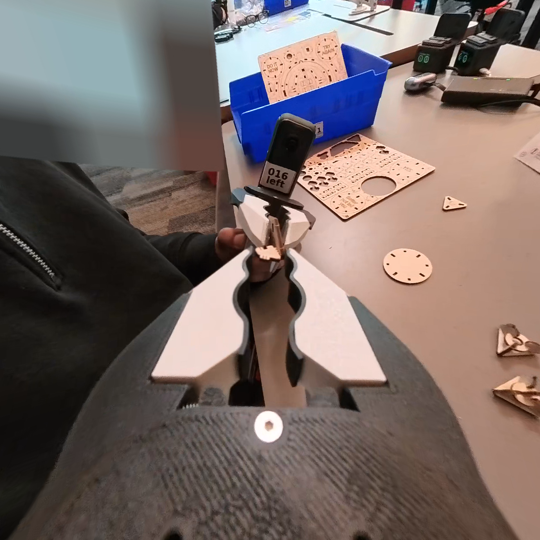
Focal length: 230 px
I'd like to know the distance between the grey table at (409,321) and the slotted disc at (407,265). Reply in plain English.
A string stretched from the grey table at (409,321) to the slotted disc at (407,265) would measure 74 millimeters.
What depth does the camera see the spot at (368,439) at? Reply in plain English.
From where the picture was taken, the spot at (368,439) is about 48 millimeters away.
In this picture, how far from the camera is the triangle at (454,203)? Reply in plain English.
Along the camera's viewing axis, the triangle at (454,203) is 321 millimeters out.
